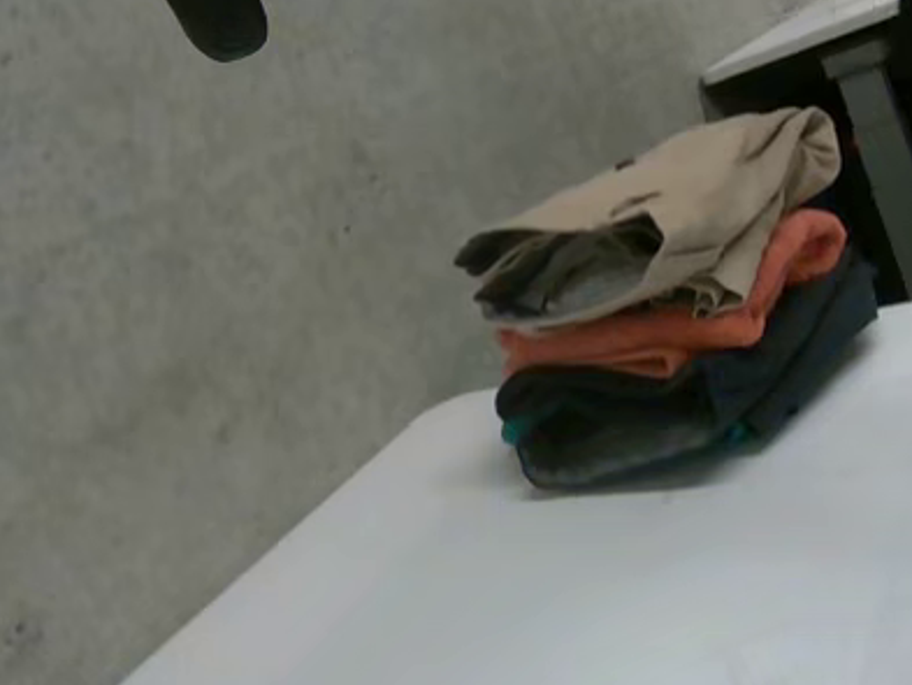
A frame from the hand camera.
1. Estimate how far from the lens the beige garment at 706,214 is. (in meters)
Maybe 0.528 m.
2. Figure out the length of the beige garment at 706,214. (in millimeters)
About 278 mm, I think.
